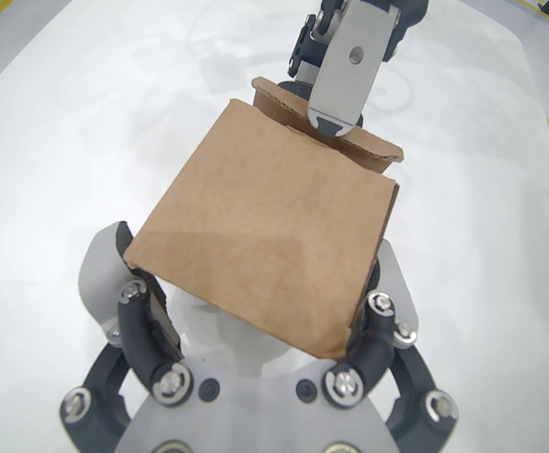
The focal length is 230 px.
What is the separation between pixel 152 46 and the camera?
0.201m

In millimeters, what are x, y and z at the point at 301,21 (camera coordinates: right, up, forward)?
(30, 228, 246)

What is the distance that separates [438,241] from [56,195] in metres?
0.297

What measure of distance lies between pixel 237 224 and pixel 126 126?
6.31 inches

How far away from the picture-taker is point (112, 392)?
2.49 inches

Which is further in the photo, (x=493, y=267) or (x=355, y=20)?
(x=493, y=267)

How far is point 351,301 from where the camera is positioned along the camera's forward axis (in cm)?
8.1

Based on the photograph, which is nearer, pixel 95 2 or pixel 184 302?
pixel 184 302

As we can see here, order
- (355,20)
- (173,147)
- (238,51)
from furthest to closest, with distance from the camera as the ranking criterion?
(238,51) → (173,147) → (355,20)

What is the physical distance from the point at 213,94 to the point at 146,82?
60 mm

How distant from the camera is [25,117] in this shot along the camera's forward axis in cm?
15.9

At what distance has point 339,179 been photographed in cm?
9.5

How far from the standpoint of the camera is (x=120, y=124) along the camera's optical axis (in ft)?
0.564

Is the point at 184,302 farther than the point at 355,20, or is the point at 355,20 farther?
the point at 184,302

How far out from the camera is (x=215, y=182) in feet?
0.280

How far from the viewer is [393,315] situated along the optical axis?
0.079 metres

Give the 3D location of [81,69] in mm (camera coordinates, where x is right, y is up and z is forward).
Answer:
(-171, 141, 181)

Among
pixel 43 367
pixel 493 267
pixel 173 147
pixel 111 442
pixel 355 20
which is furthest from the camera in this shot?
pixel 493 267

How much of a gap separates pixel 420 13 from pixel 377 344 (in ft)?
0.409

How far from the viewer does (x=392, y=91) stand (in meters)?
0.237

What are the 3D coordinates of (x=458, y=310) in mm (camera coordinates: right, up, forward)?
(143, -65, 176)

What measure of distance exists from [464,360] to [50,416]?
0.275 m

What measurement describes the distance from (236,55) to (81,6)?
0.589ft
